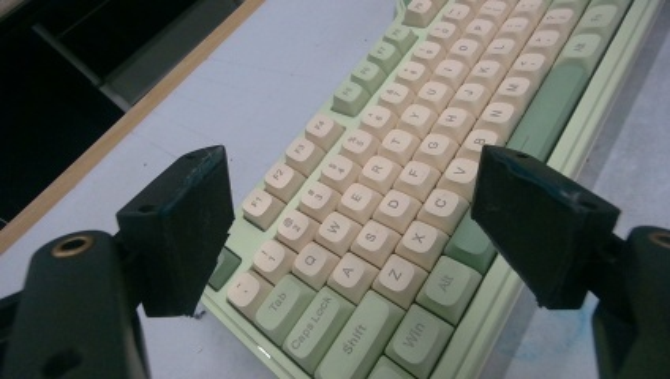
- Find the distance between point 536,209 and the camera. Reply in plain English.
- Looking through the camera, point 536,209 is about 8.1 cm away.
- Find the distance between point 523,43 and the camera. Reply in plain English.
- Looking through the camera, point 523,43 is about 19.2 cm away.
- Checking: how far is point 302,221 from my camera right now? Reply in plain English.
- From the viewpoint of this photo, point 302,221 is 16.9 cm away.
